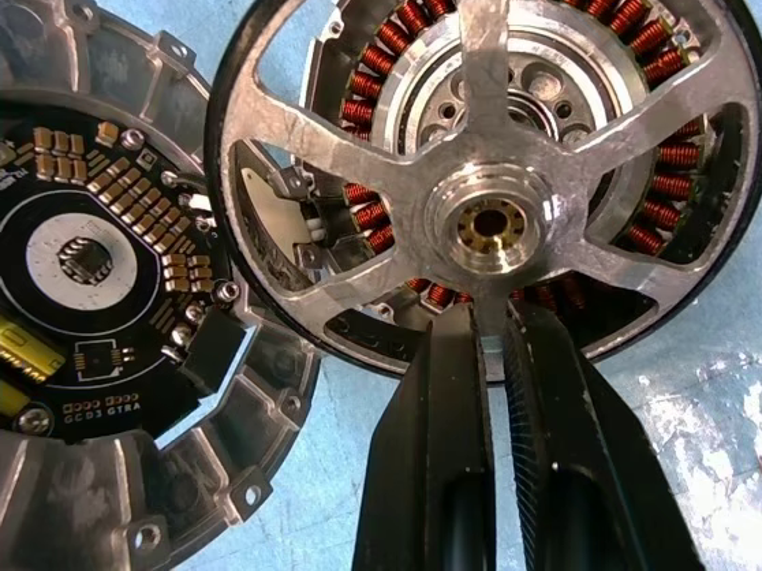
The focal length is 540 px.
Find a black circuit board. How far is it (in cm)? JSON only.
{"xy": [103, 283], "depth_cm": 8.7}
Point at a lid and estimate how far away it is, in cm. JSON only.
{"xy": [129, 324], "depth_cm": 8.9}
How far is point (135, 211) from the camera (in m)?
0.09
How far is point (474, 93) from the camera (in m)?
0.08
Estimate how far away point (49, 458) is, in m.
0.07
